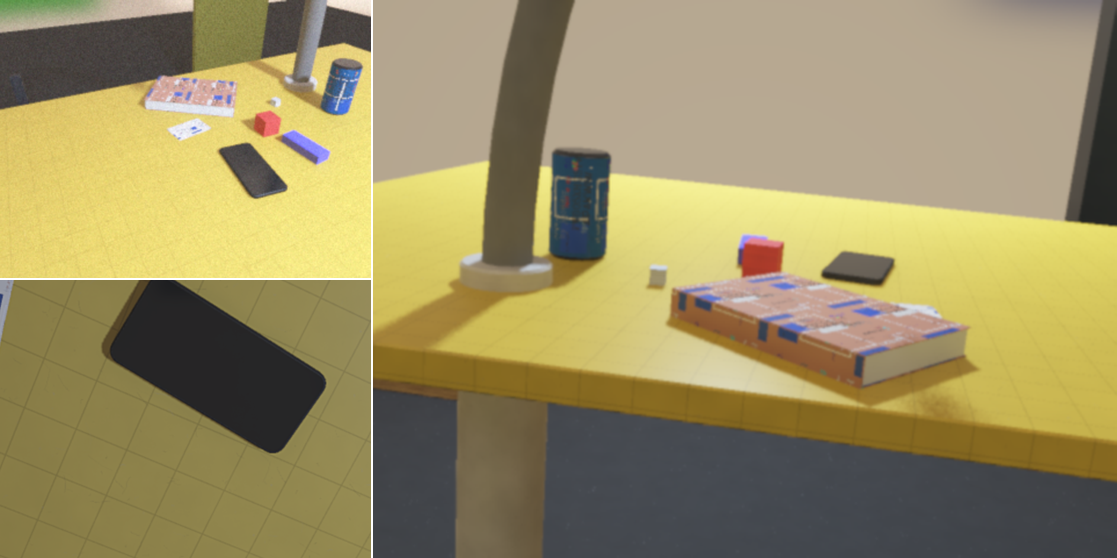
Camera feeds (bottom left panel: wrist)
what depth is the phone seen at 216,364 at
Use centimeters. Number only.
42.6
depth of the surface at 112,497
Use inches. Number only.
18.4
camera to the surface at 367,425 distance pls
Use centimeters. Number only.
44.7
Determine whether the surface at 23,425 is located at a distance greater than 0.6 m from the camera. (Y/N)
N.
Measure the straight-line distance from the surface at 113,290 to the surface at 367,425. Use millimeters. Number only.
213
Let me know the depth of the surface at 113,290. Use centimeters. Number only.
41.9
